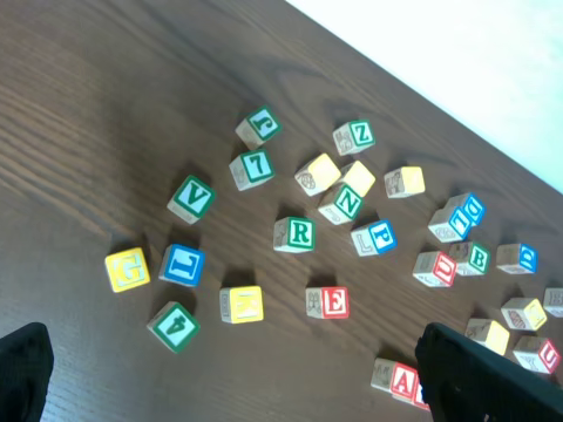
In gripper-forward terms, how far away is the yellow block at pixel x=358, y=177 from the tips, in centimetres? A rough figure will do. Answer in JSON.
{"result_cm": 31}
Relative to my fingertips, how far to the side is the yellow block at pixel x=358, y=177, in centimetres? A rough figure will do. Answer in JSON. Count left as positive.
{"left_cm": -14}
